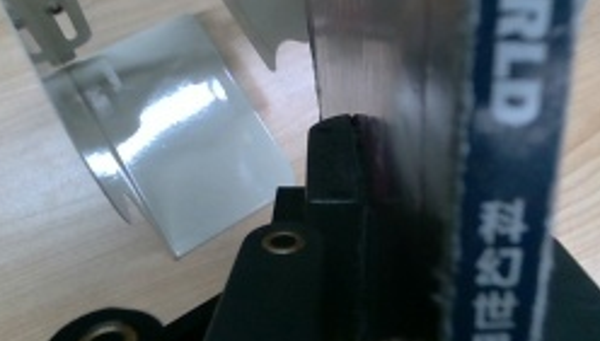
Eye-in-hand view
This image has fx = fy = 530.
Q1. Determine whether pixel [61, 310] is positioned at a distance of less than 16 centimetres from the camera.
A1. No.

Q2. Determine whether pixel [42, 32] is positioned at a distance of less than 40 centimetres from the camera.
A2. Yes.

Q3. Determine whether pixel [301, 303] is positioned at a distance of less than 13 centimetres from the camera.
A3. Yes.

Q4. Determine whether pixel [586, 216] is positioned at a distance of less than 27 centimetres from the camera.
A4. No.

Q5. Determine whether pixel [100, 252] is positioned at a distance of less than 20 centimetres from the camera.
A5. No.

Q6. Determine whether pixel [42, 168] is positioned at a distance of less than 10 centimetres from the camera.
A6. No.

